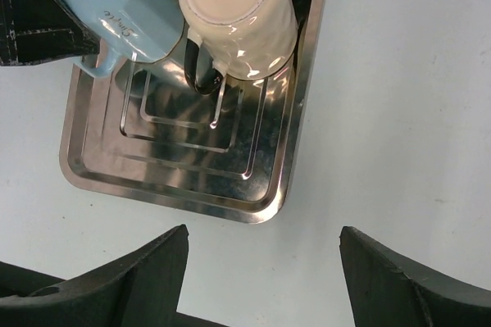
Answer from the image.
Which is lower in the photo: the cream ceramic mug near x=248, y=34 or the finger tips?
the finger tips
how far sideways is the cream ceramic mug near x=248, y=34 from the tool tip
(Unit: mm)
12 to the left
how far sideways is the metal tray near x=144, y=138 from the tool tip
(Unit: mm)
129 to the left
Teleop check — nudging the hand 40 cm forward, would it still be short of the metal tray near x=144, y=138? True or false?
false
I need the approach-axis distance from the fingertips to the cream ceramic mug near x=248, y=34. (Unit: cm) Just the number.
16.7
